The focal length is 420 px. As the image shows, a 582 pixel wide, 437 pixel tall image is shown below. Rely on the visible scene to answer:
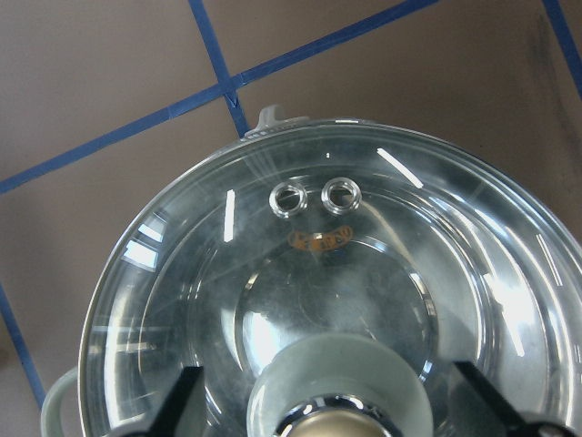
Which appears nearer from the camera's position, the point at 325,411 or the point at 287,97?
the point at 325,411

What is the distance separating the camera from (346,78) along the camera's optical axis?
316 mm

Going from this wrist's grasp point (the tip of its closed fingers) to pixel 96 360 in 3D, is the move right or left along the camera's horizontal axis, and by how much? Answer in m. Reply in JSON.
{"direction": "left", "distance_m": 0.101}

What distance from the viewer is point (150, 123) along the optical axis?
33.1 centimetres

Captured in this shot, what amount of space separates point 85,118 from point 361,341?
0.294 m

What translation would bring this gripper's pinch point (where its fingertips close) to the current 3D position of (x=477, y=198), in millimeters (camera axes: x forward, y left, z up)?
(23, -68, 68)

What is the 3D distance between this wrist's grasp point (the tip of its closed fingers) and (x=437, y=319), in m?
0.098

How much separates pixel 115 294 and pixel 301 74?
21.2 cm

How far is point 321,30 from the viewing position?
1.040 feet

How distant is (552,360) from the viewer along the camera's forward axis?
19.1 centimetres

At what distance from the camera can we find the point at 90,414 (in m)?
0.195

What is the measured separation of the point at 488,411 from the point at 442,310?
117 mm

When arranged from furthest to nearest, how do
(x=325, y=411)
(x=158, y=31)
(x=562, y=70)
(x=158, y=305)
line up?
(x=158, y=31)
(x=562, y=70)
(x=158, y=305)
(x=325, y=411)

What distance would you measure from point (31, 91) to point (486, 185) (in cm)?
34.8

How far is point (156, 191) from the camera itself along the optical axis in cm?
33.1

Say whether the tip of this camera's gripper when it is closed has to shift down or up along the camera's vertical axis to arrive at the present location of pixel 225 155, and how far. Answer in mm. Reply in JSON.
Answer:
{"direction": "up", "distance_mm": 82}

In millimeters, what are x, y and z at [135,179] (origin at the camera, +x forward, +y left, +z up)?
(333, 128, 29)

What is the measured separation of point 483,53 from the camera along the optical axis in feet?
1.007

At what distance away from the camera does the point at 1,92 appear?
13.45 inches

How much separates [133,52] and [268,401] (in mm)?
290

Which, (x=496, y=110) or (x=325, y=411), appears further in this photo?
(x=496, y=110)

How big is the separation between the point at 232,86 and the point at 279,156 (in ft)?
0.633

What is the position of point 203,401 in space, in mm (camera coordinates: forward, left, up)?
(143, 32, -64)

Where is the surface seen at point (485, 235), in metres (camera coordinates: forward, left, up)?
(0.195, -0.088, -0.009)

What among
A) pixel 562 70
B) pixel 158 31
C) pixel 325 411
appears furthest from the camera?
pixel 158 31

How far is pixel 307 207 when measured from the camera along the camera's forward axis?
16.2 cm
